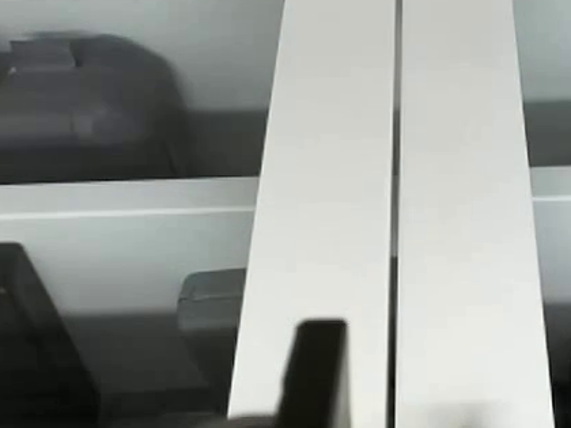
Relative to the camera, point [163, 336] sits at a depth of 66cm.
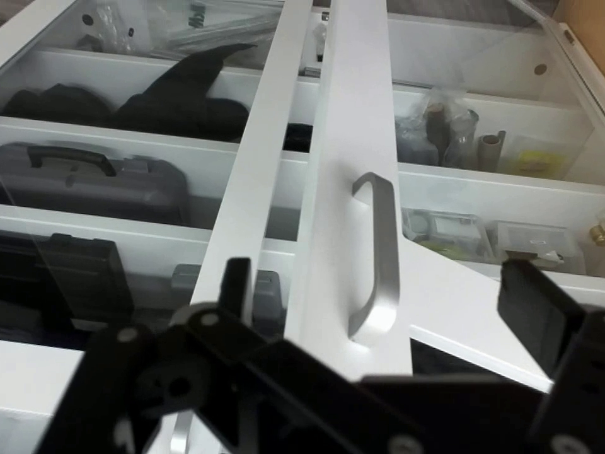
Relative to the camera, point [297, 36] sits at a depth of 97cm.
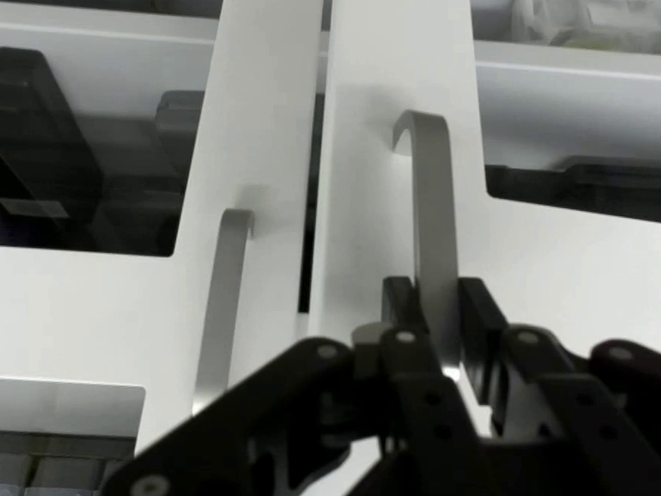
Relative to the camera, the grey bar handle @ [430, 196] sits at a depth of 18cm.
